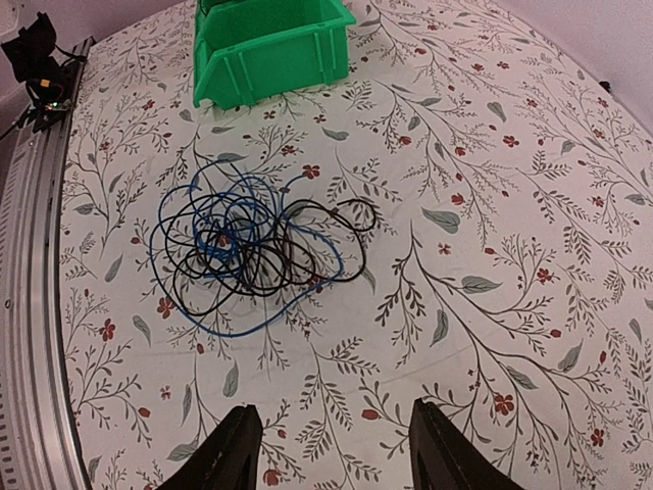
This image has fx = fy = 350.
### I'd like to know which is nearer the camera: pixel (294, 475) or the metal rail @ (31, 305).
pixel (294, 475)

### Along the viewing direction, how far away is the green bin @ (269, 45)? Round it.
The camera is 29cm from the green bin @ (269, 45).

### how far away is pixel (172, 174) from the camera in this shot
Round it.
32cm, roughly.

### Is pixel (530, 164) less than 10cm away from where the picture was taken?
no

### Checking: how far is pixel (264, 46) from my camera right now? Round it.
About 29cm from the camera.

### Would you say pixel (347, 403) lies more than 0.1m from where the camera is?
yes

